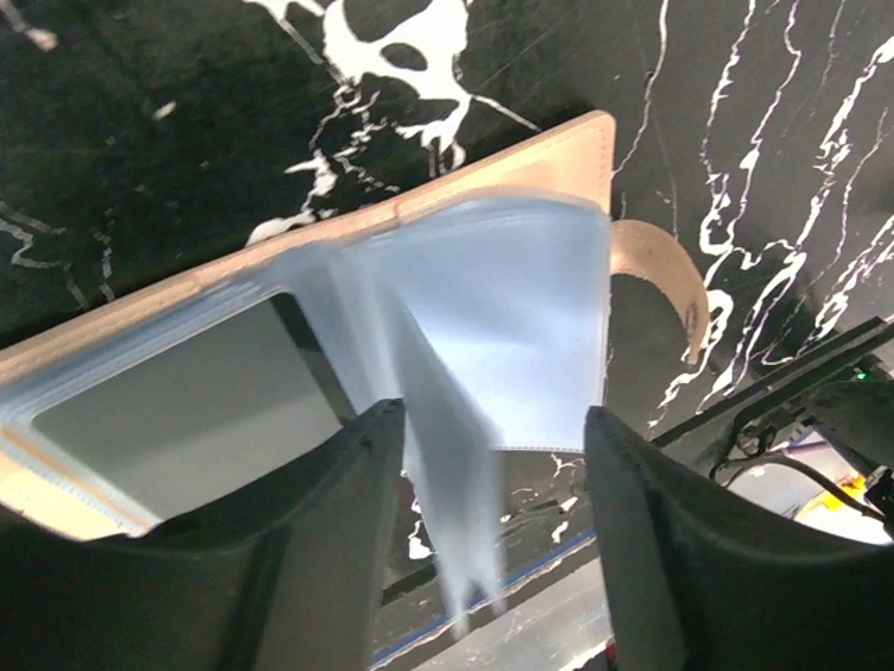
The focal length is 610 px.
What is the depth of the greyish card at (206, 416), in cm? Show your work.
Real span ~ 5.2 cm
Edges: (96, 472), (308, 366)
Apparent span = sqrt((308 - 96)**2 + (472 - 366)**2) = 237 px
Depth = focal length * real span / apparent span = 610 * 5.2 / 237 = 13.4 cm
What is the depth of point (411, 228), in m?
0.135
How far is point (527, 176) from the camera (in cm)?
14.5
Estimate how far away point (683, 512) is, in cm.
8.1
